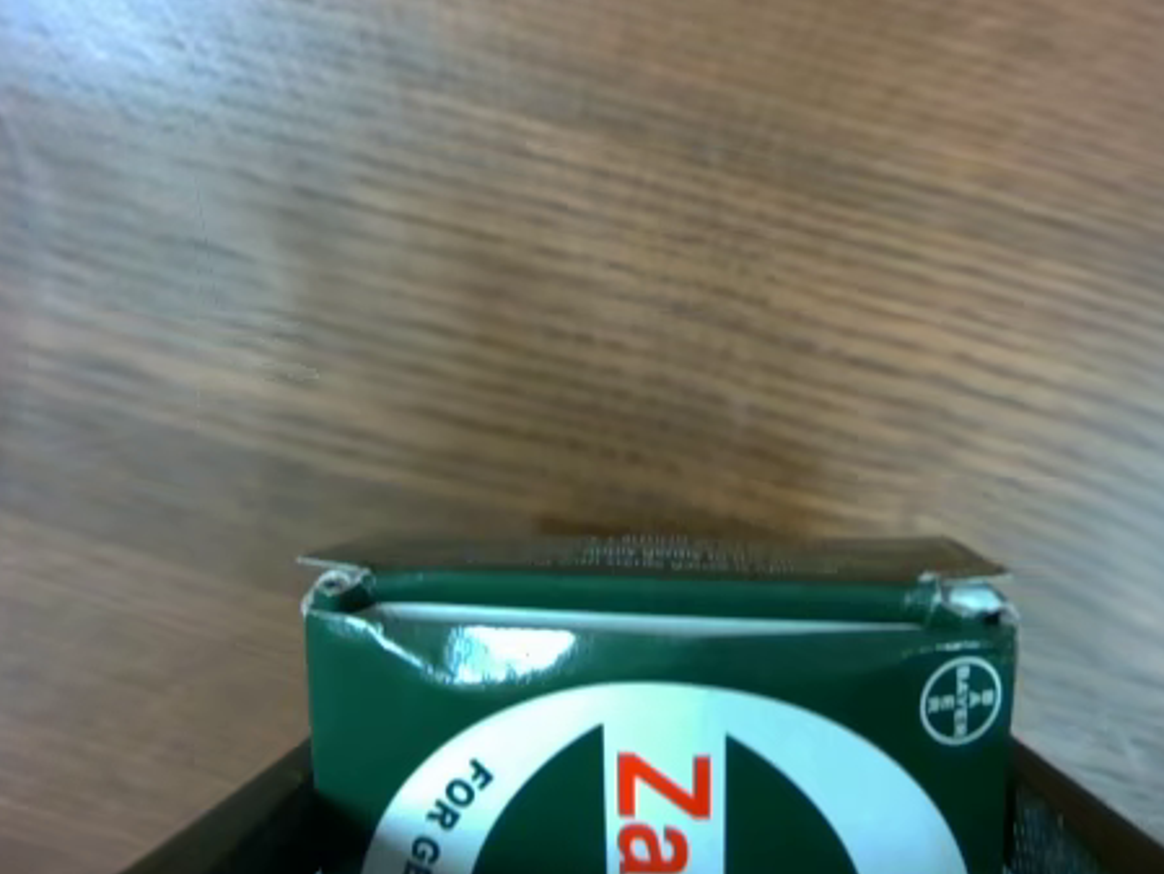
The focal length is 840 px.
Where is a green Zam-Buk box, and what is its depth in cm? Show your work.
Location: (649, 722)
Opposite edges: (314, 724), (1009, 724)
Apparent size = 1009 - 314 = 695 px
Real size: about 5.9 cm
Depth = focal length * real size / apparent size = 840 * 5.9 / 695 = 7.1 cm
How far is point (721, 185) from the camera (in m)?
0.108
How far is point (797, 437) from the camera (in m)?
0.113
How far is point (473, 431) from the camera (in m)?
0.114
